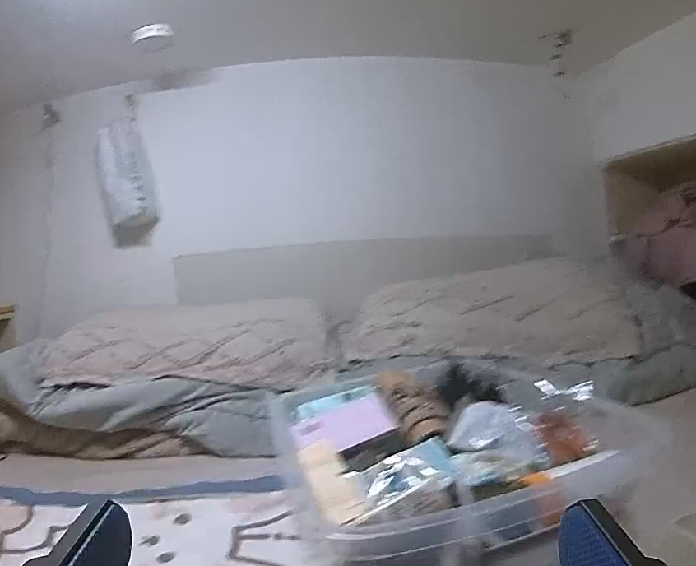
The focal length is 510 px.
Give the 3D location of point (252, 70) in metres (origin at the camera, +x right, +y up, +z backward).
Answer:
(-0.284, 0.656, -1.440)

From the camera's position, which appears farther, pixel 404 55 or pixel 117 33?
pixel 404 55

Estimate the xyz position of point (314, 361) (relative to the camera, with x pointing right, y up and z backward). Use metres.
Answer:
(-0.068, -0.160, -1.032)

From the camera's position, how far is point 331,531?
247 millimetres

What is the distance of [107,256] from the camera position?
1.391 m

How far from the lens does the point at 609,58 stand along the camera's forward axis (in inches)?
55.17

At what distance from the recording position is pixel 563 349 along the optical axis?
1.042m

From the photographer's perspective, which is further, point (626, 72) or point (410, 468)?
point (626, 72)

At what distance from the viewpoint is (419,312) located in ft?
3.733

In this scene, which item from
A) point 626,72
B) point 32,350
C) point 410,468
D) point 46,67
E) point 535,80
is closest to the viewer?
point 410,468

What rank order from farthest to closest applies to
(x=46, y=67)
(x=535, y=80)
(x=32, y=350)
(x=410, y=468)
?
1. (x=535, y=80)
2. (x=46, y=67)
3. (x=32, y=350)
4. (x=410, y=468)

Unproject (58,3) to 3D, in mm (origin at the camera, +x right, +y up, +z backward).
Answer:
(-624, 643, -864)

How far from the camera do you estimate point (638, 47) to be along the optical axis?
124.8 cm

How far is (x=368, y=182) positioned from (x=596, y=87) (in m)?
0.877

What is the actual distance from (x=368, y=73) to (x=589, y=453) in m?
1.389

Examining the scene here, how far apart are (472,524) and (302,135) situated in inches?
53.88

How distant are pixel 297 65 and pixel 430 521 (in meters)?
1.469

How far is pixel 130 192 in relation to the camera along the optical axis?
4.245ft

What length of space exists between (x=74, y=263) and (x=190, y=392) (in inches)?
28.25

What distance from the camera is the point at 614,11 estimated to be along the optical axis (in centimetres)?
109.5

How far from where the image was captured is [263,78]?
1.446 metres

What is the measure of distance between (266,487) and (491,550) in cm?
50.9

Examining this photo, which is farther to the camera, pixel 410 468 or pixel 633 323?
pixel 633 323
